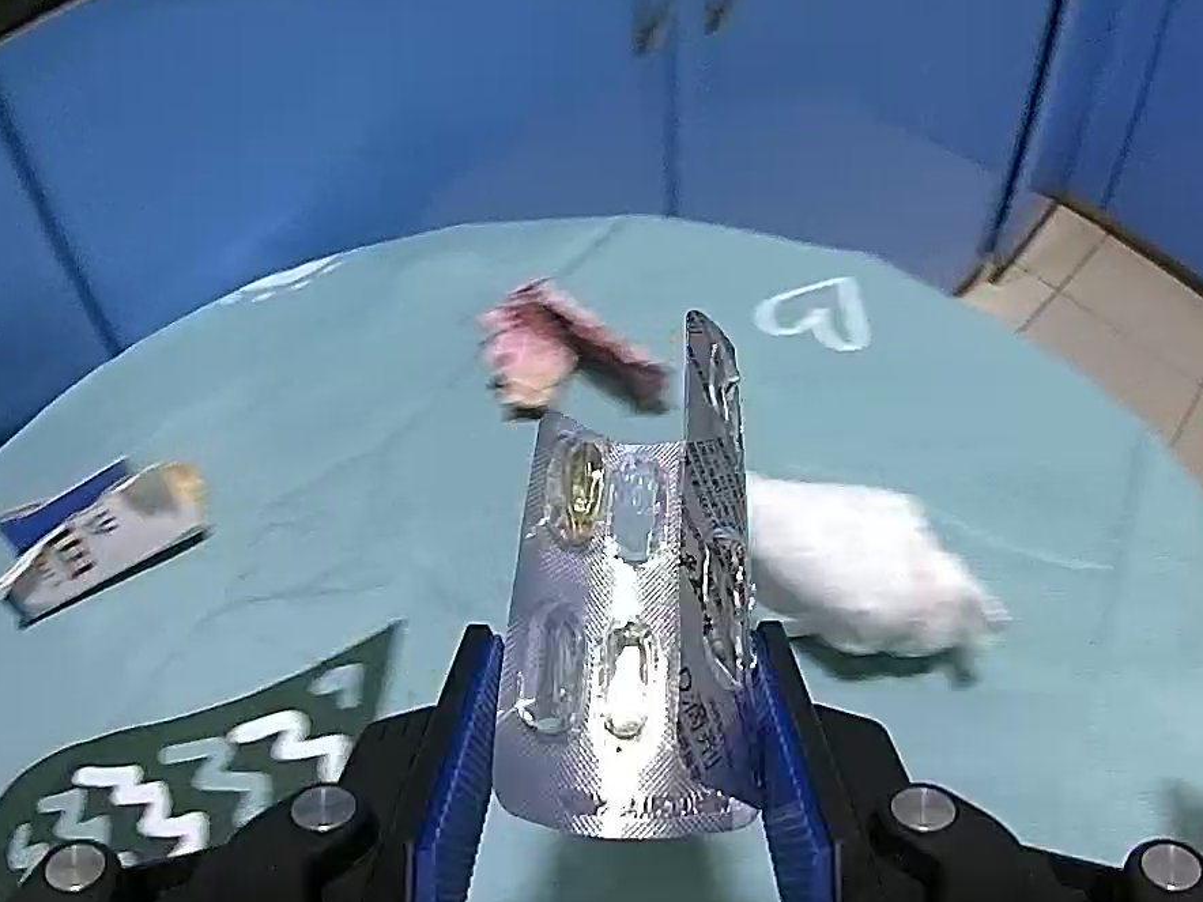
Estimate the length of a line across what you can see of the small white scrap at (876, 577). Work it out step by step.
Real size ~ 4.5 cm
Opposite edges: (869, 653), (885, 488)
Apparent size = sqrt((885 - 869)**2 + (653 - 488)**2) = 166 px
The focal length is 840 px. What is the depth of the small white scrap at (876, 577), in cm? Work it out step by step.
Distance from the camera = focal length * real size / apparent size = 840 * 4.5 / 166 = 22.8 cm
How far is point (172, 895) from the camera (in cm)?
6.8
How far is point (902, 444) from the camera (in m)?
0.28
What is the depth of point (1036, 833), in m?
0.19
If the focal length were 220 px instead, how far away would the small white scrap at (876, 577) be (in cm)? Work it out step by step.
Distance from the camera = focal length * real size / apparent size = 220 * 4.5 / 166 = 6.0 cm
